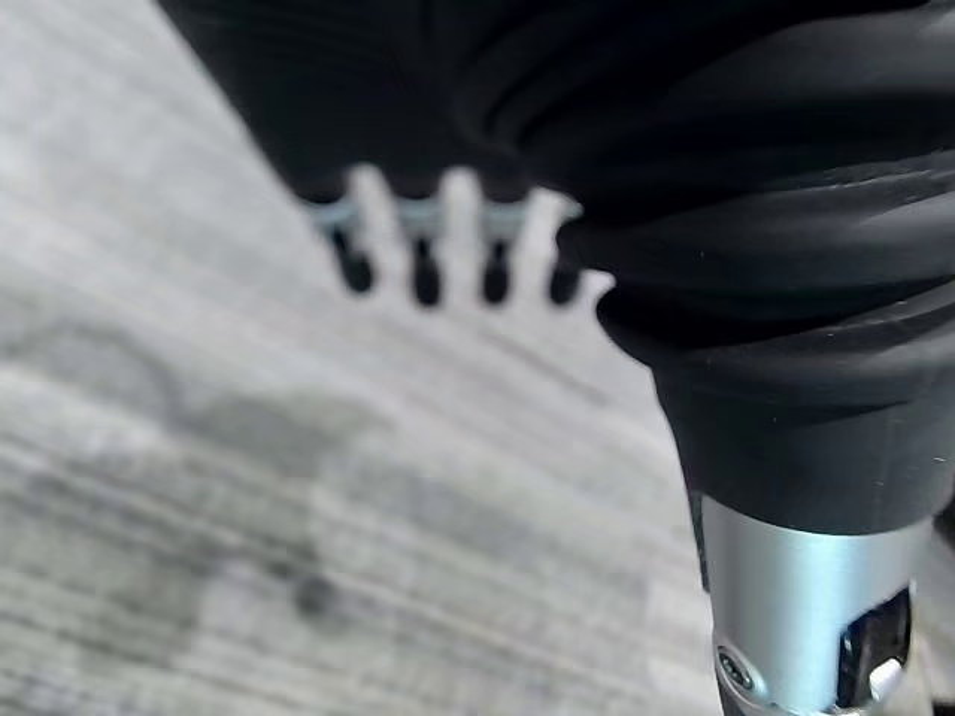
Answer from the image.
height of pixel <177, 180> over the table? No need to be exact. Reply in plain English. It's 0 inches up.
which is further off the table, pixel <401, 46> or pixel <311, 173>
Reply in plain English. Pixel <401, 46> is higher.
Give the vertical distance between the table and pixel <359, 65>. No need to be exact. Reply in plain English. Its height is 9 inches.
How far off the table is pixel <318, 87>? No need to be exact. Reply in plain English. Its height is 9 inches.
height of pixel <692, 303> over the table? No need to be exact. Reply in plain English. It's 10 inches up.
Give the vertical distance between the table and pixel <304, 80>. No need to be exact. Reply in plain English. Its height is 9 inches.
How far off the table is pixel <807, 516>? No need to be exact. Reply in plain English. It's 9 inches up.
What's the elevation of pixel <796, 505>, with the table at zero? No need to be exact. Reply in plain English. It's 9 inches up.
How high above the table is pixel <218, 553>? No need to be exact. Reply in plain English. Its height is 0 inches.
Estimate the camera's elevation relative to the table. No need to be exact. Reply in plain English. It's 11 inches up.
